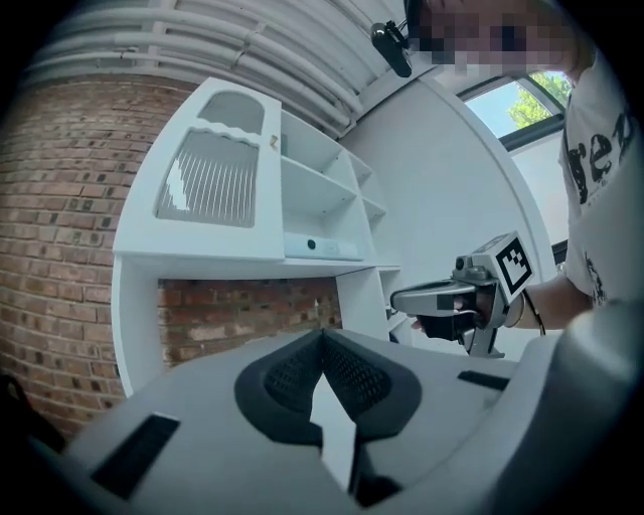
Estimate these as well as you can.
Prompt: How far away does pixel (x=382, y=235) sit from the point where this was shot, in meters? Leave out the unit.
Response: 0.889

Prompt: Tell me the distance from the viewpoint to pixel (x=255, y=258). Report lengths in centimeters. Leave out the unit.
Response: 26.5

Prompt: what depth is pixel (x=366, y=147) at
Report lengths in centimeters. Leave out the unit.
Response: 120.9

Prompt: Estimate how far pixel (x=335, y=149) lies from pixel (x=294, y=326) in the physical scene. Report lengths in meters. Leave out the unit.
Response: 0.940

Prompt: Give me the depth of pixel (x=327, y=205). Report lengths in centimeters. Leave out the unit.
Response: 72.0

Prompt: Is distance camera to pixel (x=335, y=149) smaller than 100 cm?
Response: yes

